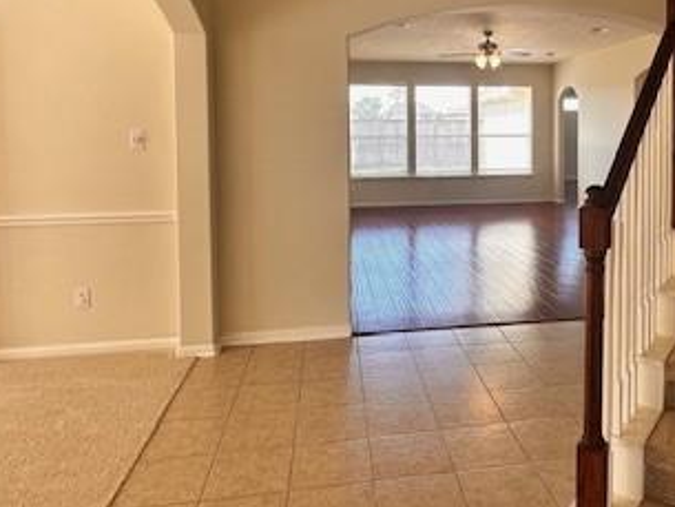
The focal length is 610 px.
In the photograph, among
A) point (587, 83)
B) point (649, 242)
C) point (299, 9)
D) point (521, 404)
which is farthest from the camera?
point (587, 83)

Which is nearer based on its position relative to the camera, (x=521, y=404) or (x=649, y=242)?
(x=649, y=242)

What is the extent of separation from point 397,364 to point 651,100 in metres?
2.36

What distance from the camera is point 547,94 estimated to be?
1085cm

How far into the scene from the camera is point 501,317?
184 inches

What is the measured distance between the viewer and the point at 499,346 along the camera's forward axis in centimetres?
412

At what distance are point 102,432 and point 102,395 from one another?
463mm

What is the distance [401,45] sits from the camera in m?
8.72

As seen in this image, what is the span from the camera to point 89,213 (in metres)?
4.34

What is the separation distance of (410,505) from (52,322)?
2910 mm

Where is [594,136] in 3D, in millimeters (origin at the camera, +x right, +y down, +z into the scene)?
(4115, -1864, 9037)

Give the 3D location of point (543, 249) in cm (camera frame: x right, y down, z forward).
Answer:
(247, -7, 702)

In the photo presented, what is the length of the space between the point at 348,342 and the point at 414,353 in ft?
1.67

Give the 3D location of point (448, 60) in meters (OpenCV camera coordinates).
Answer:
(2.02, -3.49, 10.42)

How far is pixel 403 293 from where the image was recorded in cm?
556

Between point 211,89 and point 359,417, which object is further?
point 211,89

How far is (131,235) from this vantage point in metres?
4.38

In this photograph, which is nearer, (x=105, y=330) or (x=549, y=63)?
(x=105, y=330)

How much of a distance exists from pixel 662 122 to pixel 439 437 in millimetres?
1795

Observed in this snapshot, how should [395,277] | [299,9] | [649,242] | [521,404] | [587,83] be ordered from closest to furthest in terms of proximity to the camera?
1. [649,242]
2. [521,404]
3. [299,9]
4. [395,277]
5. [587,83]

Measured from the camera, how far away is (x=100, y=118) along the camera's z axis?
4.22m

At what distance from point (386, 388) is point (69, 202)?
7.91 ft

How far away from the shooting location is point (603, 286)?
1813mm
